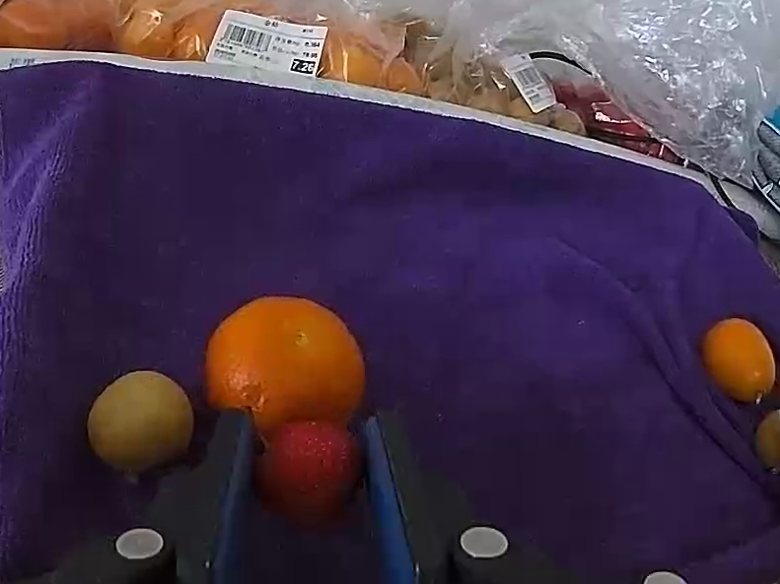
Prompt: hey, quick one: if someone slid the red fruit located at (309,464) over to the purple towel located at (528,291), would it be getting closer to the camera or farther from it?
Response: Farther.

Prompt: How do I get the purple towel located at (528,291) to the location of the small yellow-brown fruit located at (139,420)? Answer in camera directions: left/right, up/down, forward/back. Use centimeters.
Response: 12.4 cm to the left; 2.6 cm down; 9.7 cm back.

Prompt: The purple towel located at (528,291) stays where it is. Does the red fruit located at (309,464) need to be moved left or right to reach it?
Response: Right.

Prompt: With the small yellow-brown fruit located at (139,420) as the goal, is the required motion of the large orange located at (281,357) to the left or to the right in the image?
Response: Left.

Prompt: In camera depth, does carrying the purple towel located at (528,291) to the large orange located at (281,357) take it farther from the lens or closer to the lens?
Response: Closer.

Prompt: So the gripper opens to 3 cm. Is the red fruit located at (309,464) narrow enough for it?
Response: Yes.

